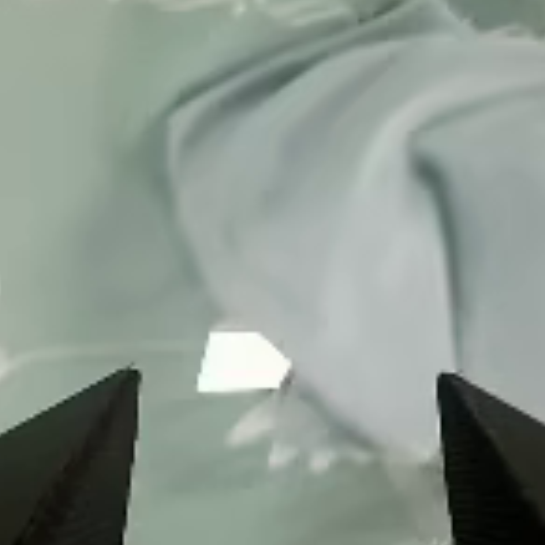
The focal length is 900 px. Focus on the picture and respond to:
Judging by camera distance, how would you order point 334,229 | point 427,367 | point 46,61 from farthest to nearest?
1. point 427,367
2. point 334,229
3. point 46,61

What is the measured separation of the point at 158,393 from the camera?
0.958 ft

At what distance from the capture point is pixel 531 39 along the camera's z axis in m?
0.283

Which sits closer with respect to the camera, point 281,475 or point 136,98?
point 136,98

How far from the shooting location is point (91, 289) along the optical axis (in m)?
0.263

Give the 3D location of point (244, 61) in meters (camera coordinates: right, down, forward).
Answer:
(-0.008, -0.058, 0.248)

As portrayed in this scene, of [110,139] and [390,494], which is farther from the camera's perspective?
[390,494]

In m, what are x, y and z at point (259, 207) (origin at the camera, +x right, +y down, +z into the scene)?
(-0.004, -0.020, 0.272)

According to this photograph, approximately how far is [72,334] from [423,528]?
7.58 inches

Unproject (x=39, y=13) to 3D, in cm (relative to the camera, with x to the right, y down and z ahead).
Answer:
(-5.7, -6.3, 22.0)

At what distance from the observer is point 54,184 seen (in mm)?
243

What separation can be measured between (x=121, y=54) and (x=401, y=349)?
152 mm

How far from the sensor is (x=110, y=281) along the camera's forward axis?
264mm

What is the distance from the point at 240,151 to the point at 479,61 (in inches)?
3.24

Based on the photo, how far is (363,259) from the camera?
11.75 inches

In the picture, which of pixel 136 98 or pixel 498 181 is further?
pixel 498 181

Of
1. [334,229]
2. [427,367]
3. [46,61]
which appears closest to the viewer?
[46,61]

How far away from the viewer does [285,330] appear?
300 millimetres

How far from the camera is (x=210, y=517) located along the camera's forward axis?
1.080 feet

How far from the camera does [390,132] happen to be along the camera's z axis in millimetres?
278

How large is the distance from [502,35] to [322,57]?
6.2 cm

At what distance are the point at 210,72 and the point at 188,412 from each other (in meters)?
0.116

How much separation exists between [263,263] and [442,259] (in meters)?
0.069
